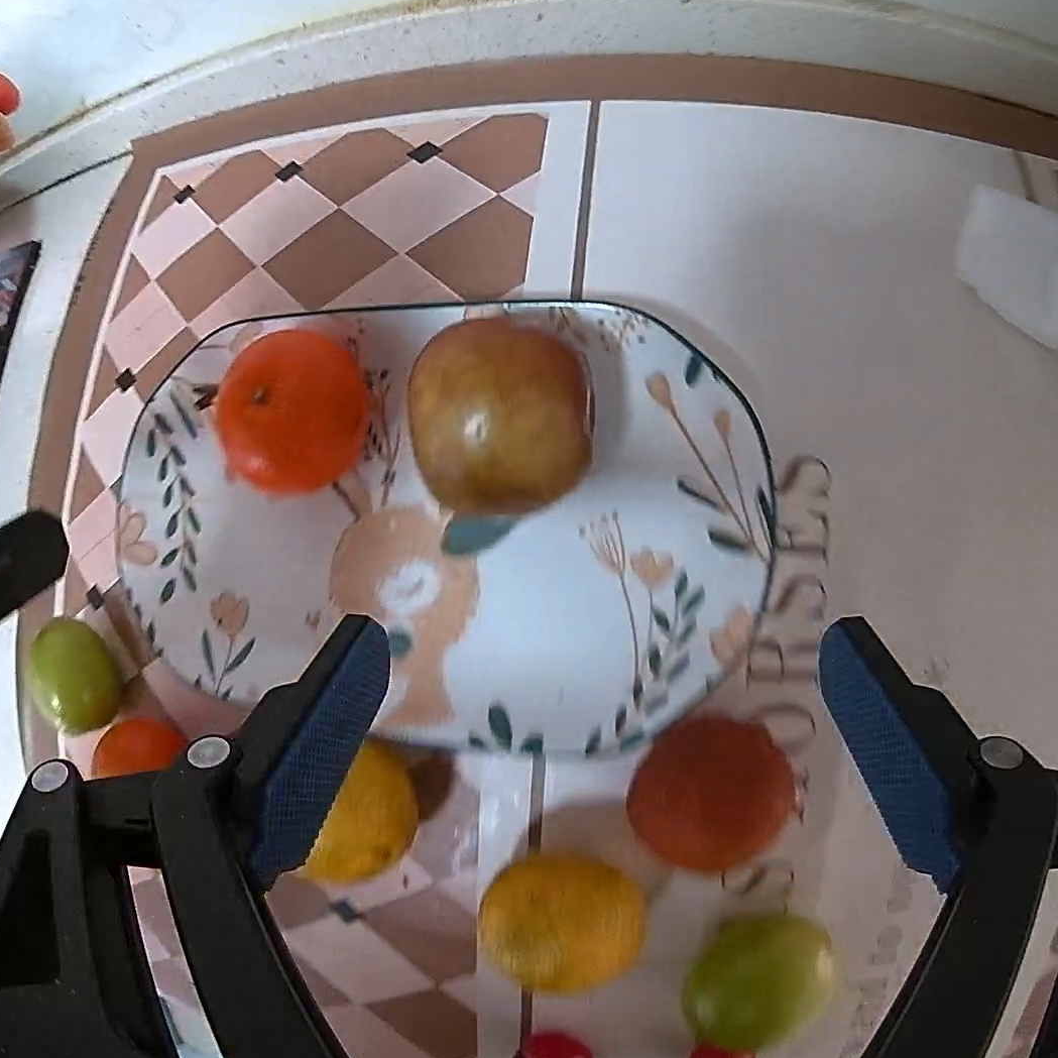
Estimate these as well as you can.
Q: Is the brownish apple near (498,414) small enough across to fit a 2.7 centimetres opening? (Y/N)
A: N
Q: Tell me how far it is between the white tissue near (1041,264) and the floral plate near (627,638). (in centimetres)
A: Best guess: 24.6 centimetres.
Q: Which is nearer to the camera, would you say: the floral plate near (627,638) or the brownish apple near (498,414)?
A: Going with the brownish apple.
